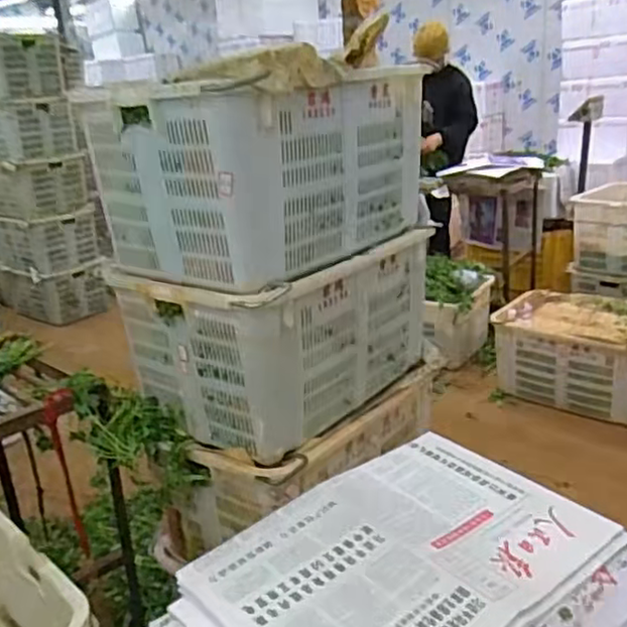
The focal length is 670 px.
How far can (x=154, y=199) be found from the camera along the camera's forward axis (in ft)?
4.051

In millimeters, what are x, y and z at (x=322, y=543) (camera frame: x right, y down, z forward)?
(9, 242, 703)

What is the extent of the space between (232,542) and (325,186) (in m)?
0.753

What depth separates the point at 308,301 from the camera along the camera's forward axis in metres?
1.273

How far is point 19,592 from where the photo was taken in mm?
1214

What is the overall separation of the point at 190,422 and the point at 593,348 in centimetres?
194.1

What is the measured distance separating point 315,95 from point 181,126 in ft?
0.829

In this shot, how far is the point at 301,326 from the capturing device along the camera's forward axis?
49.92 inches

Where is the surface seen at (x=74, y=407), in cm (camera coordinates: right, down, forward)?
(-52.7, 20.7, 147.4)

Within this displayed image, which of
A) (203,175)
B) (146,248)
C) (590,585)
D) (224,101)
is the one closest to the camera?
(590,585)

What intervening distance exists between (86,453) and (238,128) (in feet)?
2.738

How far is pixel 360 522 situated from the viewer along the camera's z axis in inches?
28.58

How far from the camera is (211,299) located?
1199mm

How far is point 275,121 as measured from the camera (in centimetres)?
113.0

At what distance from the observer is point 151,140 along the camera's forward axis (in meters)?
1.175

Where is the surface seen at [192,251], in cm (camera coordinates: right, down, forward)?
(-22.4, -11.5, 123.8)

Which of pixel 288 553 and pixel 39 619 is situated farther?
pixel 39 619

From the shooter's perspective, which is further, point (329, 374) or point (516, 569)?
point (329, 374)

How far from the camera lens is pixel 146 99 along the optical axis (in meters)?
1.150

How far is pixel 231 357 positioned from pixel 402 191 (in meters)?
0.577

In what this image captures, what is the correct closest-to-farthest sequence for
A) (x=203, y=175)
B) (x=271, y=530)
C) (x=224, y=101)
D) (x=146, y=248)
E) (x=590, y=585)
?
(x=590, y=585) → (x=271, y=530) → (x=224, y=101) → (x=203, y=175) → (x=146, y=248)

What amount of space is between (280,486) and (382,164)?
2.297 ft

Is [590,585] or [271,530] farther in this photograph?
[271,530]
